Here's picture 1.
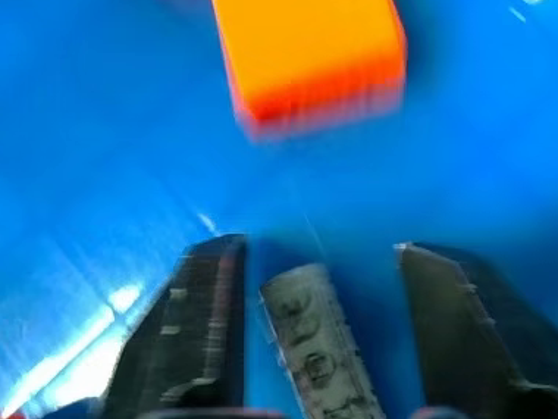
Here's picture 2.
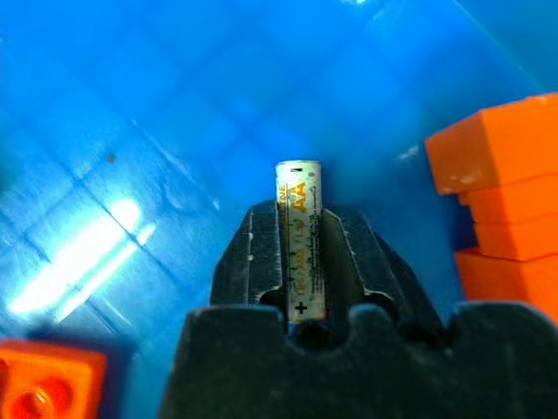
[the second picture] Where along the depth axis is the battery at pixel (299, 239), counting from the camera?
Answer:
That's 10.9cm.
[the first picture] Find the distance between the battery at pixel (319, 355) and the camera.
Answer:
Estimated at 10.8cm.
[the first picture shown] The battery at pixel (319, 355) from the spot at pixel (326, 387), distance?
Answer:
It comes to 0.6cm.
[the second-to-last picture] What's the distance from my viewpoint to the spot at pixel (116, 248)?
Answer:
It's 12.2cm away.
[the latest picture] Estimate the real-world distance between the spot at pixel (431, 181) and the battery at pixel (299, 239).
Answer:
About 4.7cm.
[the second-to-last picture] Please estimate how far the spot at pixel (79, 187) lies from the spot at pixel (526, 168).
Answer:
About 9.2cm apart.
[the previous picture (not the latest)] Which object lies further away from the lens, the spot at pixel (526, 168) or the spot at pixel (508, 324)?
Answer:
It would be the spot at pixel (526, 168).
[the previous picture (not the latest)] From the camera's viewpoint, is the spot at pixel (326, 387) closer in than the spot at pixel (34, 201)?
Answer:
Yep.
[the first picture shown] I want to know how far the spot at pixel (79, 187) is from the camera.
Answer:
The spot at pixel (79, 187) sits about 12.6cm away.
